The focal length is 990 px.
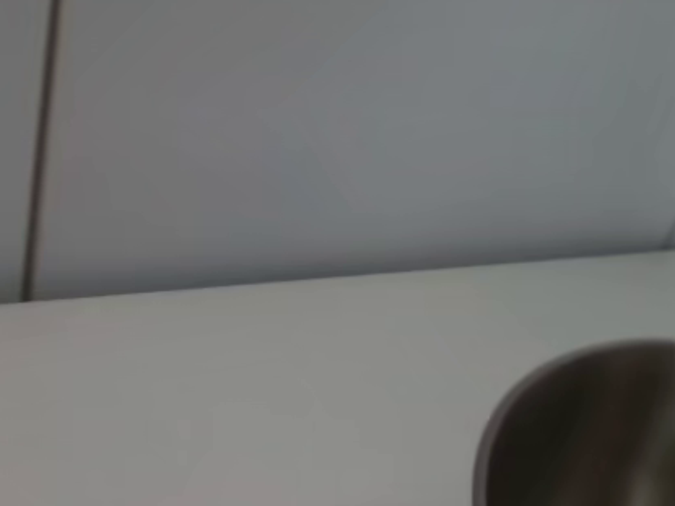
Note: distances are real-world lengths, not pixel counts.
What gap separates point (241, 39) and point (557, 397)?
199 mm

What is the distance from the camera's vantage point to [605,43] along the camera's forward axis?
48.6 centimetres

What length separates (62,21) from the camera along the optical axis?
361mm

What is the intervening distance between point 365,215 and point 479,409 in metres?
0.120

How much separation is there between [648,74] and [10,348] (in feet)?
1.113

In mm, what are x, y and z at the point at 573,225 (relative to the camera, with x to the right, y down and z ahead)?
(132, -16, 552)

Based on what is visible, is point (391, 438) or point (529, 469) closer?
point (529, 469)

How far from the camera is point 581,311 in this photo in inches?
19.57

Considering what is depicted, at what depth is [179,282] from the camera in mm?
445

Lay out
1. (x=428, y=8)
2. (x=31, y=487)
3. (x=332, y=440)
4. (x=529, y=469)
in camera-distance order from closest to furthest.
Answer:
(x=529, y=469), (x=31, y=487), (x=332, y=440), (x=428, y=8)

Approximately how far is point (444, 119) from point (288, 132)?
0.080 m

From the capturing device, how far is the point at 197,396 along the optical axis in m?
0.367

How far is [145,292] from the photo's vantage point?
0.440m

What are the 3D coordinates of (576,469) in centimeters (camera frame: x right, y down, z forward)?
(7.0, 6.3, 28.5)

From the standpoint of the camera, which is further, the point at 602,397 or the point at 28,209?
the point at 28,209

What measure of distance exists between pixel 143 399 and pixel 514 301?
207 millimetres

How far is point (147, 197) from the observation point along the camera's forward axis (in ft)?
1.357

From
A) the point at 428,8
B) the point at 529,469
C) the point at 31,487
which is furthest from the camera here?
the point at 428,8

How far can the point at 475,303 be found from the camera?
479 mm

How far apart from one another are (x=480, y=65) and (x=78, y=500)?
263 millimetres

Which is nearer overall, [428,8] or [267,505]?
[267,505]

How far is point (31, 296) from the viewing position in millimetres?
416

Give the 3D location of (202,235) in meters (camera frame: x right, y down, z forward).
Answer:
(-0.059, -0.008, 0.437)
